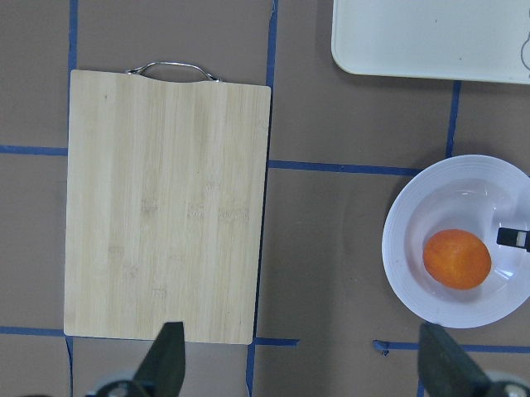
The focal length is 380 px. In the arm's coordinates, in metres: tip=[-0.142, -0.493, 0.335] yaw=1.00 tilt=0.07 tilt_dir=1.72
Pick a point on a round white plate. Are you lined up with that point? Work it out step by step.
Round white plate: pixel (475, 193)
Spot straight below the gripper: (265, 226)
Error right in the picture ≈ 0.272 m
Error up in the picture ≈ 0.037 m
Picture right, in the arm's axes = (cos(yaw), sin(yaw)) = (cos(1.00), sin(1.00)) = (0.540, 0.841)
Picture up, in the arm's axes = (-sin(yaw), cos(yaw)) = (-0.841, 0.540)
Move = error right × picture right + error up × picture up = 0.272 × (0.540, 0.841) + 0.037 × (-0.841, 0.540) = (0.116, 0.249) m
Target = tip + move = (-0.142, -0.493) + (0.116, 0.249) = (-0.026, -0.244) m
Distance to move = √(0.116² + 0.249²) = 0.275 m
Lined up (within 0.02 m)? 0.275 ≥ 0.02, so no
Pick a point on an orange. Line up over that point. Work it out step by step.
Orange: pixel (457, 260)
Spot straight below the gripper: (265, 226)
Error right in the picture ≈ 0.222 m
Error up in the picture ≈ -0.037 m
Picture right, in the arm's axes = (cos(yaw), sin(yaw)) = (cos(1.00), sin(1.00)) = (0.540, 0.841)
Picture up, in the arm's axes = (-sin(yaw), cos(yaw)) = (-0.841, 0.540)
Move = error right × picture right + error up × picture up = 0.222 × (0.540, 0.841) + (-0.037) × (-0.841, 0.540) = (0.151, 0.167) m
Target = tip + move = (-0.142, -0.493) + (0.151, 0.167) = (0.009, -0.326) m
Distance to move = √(0.151² + 0.167²) = 0.225 m
Already lined up (within 0.02 m)? 0.225 ≥ 0.02, so no
